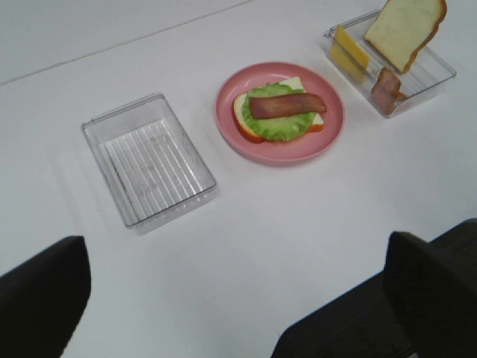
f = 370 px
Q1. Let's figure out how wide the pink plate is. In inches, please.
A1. 8.1 in.

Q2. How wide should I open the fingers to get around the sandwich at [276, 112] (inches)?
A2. 5.7 in.

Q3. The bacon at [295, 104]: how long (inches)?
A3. 4.7 in.

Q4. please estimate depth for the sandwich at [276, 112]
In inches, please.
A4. 22.9 in.

